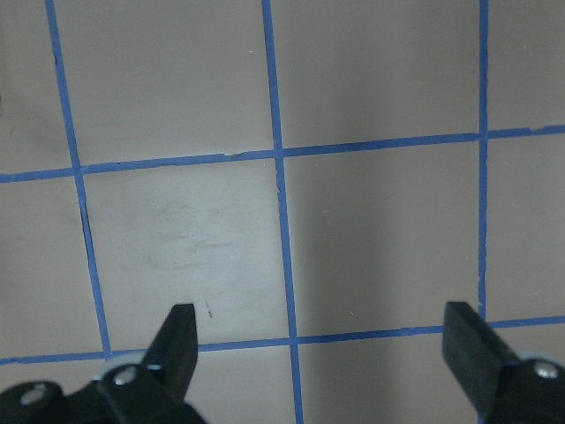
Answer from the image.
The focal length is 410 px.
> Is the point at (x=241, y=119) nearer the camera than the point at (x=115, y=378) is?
no
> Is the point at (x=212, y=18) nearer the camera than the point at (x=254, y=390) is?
yes
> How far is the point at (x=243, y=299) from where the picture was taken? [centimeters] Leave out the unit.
51.6
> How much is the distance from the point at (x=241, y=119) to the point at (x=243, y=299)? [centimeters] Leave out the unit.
22.0
